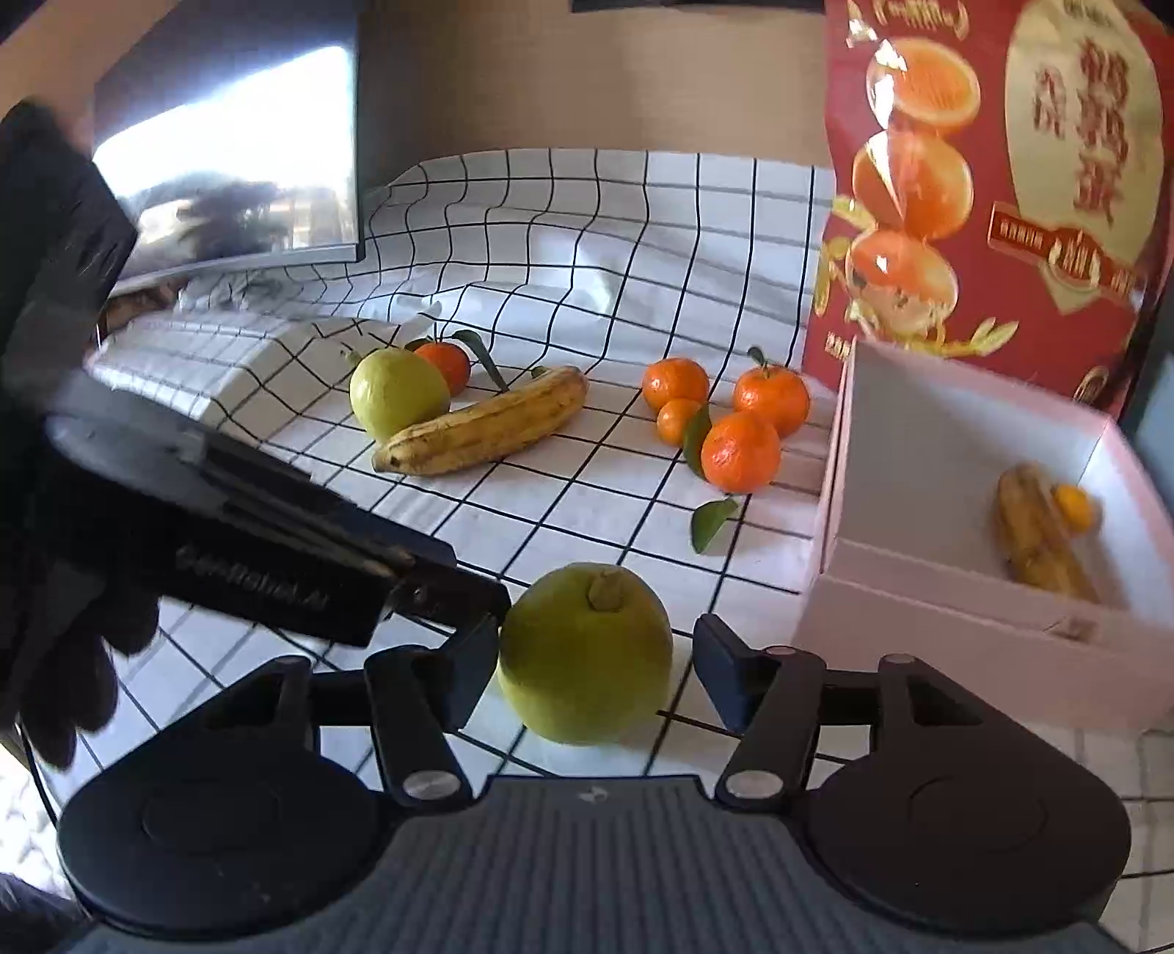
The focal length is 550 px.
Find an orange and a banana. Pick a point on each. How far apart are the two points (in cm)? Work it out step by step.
Orange: at (739, 452), depth ≈ 26.9 cm
Banana: at (483, 432), depth ≈ 29.8 cm
Difference in the image plane ≈ 13.5 cm
Depth difference = 29.8 - 26.9 = 2.9 cm
Straight-line distance = sqrt(difference in the image plane^2 + depth difference^2) = sqrt(13.5^2 + 2.9^2) = 13.8 cm
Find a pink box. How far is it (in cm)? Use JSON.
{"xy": [907, 561], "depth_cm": 15.6}
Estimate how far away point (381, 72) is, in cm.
42.4
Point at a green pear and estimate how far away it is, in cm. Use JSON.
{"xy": [585, 664], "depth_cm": 13.0}
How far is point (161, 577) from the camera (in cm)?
7.5
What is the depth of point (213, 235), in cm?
47.5
